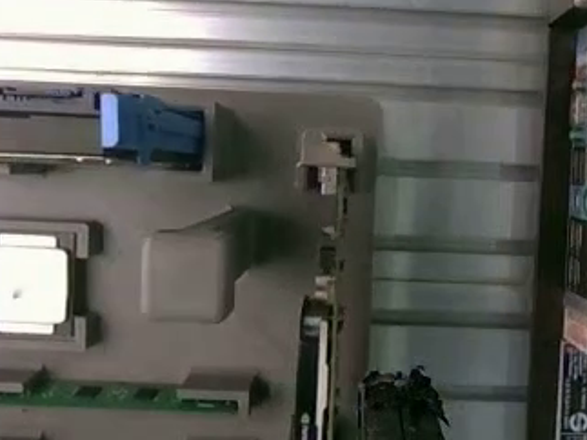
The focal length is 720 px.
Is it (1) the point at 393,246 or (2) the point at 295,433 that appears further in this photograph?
(1) the point at 393,246

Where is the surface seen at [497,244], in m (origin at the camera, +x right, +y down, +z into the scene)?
(0.109, 0.013, 0.375)

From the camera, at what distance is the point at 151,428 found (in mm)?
386

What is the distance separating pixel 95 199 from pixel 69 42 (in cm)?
8.4

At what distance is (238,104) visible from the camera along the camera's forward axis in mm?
374

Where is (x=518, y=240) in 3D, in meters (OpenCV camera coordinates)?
(0.121, 0.011, 0.374)

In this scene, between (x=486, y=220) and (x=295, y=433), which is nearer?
(x=295, y=433)

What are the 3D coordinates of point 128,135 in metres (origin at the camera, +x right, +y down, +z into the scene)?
(-0.050, -0.026, 0.223)

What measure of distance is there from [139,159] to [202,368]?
167 millimetres

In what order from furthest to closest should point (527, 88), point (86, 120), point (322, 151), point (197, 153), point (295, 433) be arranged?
point (527, 88) > point (197, 153) > point (295, 433) > point (322, 151) > point (86, 120)

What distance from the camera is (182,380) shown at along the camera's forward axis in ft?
1.263

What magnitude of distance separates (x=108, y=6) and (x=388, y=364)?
24.0 cm

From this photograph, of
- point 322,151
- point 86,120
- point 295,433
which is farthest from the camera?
point 295,433

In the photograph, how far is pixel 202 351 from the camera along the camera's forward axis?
383 millimetres

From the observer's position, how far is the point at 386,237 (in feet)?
1.245

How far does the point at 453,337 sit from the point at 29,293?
0.218 m

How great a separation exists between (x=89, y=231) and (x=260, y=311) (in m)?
0.095

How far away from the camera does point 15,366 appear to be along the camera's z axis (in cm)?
38.7

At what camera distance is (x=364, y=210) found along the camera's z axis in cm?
37.1

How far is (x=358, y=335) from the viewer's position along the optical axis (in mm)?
378

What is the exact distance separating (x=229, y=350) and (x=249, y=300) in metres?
0.028

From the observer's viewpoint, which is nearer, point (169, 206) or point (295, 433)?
point (295, 433)

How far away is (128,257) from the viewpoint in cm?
38.2
